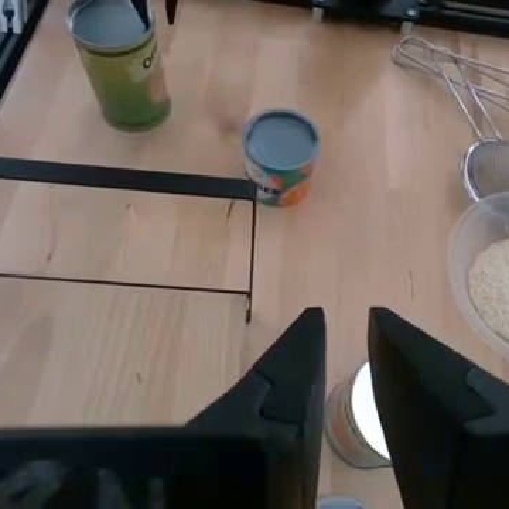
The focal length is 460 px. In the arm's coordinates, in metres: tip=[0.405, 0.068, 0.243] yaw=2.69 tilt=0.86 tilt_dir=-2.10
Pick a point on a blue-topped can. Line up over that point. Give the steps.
Blue-topped can: at (279, 132)
Spot straight below the gripper: (289, 445)
Gap right in the image ≈ -0.019 m
Gap up in the image ≈ 0.241 m
Image right, in the arm's axes = (cos(yaw), sin(yaw)) = (cos(2.69), sin(2.69)) = (-0.900, 0.436)
Image up, in the arm's axes = (-sin(yaw), cos(yaw)) = (-0.436, -0.900)
Move = gap right × image right + gap up × image up = -0.019 × (-0.900, 0.436) + 0.241 × (-0.436, -0.900) = (-0.088, -0.225) m
Goal = tip + move = (0.405, 0.068) + (-0.088, -0.225) = (0.317, -0.157) m
Distance to move = √((-0.088)² + (-0.225)²) = 0.242 m
Lined up before the move (within 0.02 m)? 0.242 ≥ 0.02, so no
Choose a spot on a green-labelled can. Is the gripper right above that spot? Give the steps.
Green-labelled can: at (113, 37)
Spot straight below the gripper: (289, 445)
Gap right in the image ≈ -0.154 m
Gap up in the image ≈ 0.285 m
Image right, in the arm's axes = (cos(yaw), sin(yaw)) = (cos(2.69), sin(2.69)) = (-0.900, 0.436)
Image up, in the arm's axes = (-sin(yaw), cos(yaw)) = (-0.436, -0.900)
Move = gap right × image right + gap up × image up = -0.154 × (-0.900, 0.436) + 0.285 × (-0.436, -0.900) = (0.014, -0.324) m
Goal = tip + move = (0.405, 0.068) + (0.014, -0.324) = (0.419, -0.256) m
Distance to move = √(0.014² + (-0.324)²) = 0.324 m
Lined up (within 0.02 m)? 0.324 ≥ 0.02, so no
